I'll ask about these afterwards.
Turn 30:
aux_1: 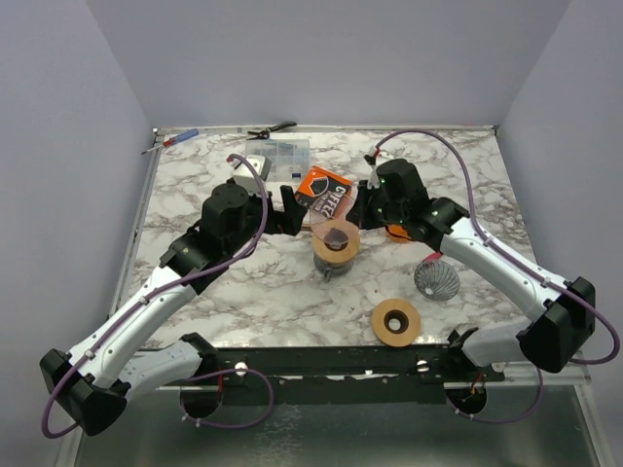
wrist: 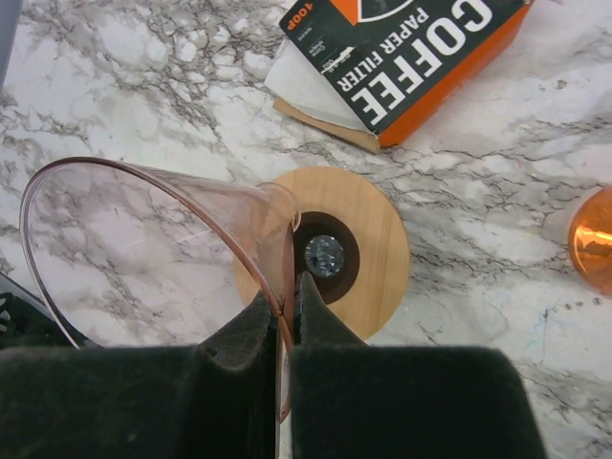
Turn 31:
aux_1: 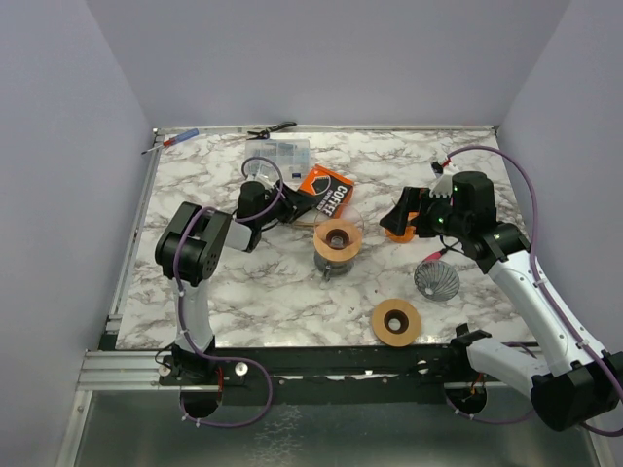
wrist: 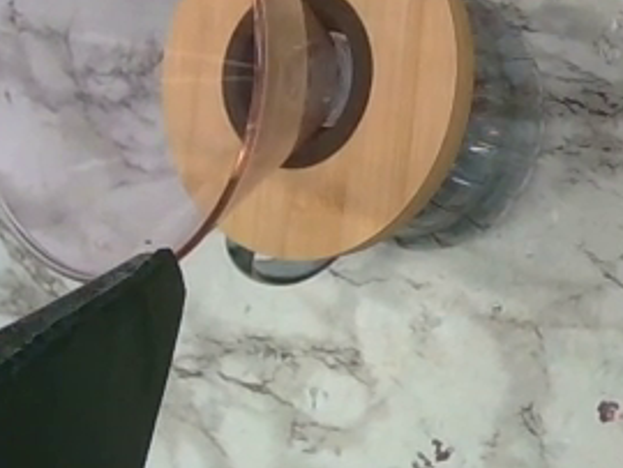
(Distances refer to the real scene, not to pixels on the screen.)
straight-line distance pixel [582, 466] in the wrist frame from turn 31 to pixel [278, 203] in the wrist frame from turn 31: 0.16 m.
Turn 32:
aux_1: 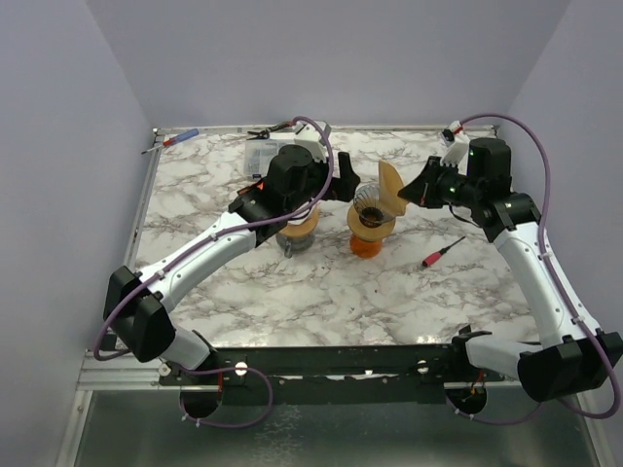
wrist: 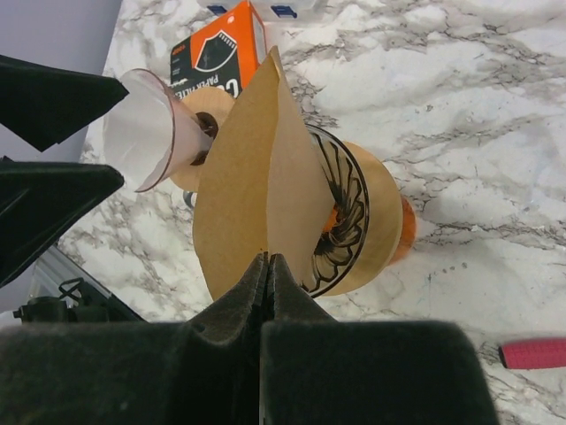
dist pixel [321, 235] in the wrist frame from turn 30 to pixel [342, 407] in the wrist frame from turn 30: 0.22 m.
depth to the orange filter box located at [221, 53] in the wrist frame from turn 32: 0.45 m.
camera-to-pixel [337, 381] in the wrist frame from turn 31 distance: 0.43 m.
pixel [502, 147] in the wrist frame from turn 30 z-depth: 0.30 m.
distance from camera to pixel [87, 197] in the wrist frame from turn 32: 0.16 m.
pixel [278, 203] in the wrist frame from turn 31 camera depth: 0.30 m.
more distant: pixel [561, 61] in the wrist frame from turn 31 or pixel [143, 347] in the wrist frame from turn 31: Pixel [561, 61] in the wrist frame from turn 31.
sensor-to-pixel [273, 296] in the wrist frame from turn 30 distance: 0.11 m.
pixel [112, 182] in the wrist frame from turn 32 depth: 0.16 m.
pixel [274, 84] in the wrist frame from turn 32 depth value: 0.14 m.
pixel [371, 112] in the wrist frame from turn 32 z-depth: 0.40 m.
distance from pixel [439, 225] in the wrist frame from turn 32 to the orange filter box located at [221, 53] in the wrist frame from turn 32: 0.34 m.
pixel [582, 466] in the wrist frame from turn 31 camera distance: 0.35 m.
